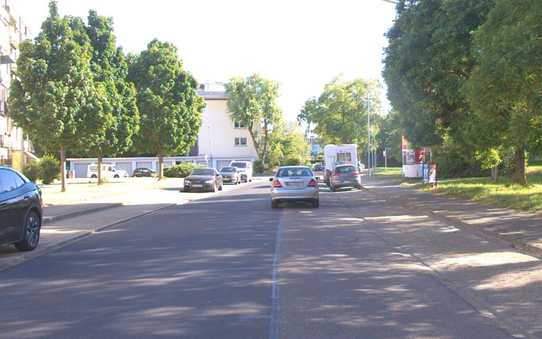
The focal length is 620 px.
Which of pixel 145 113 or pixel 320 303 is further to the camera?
pixel 145 113

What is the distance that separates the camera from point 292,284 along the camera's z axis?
26.6 feet

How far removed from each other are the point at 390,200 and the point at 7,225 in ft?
56.2

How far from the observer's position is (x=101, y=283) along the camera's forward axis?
849 cm

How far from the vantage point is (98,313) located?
6.68 meters

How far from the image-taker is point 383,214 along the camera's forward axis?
61.5 ft

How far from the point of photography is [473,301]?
714 cm

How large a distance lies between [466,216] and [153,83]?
4595 cm

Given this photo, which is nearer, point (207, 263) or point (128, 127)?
point (207, 263)

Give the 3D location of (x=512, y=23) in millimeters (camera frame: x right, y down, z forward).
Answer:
(6718, -3864, 16927)

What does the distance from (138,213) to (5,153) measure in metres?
50.1

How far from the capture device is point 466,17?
20.8m

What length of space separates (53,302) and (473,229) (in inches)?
376

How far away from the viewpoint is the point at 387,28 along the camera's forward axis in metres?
24.3

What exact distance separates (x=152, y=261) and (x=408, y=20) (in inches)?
641

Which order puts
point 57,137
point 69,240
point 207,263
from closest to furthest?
point 207,263, point 69,240, point 57,137

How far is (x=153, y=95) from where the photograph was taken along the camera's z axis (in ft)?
164

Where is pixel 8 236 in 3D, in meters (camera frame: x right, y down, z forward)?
(-4.55, 1.10, 10.97)

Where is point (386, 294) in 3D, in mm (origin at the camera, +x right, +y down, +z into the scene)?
(1384, 1426, 7407)

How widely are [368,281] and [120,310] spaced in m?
3.28

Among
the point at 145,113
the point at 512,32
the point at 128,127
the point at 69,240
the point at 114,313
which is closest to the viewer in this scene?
the point at 114,313

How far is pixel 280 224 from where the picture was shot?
1615 centimetres

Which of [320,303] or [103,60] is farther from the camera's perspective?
[103,60]
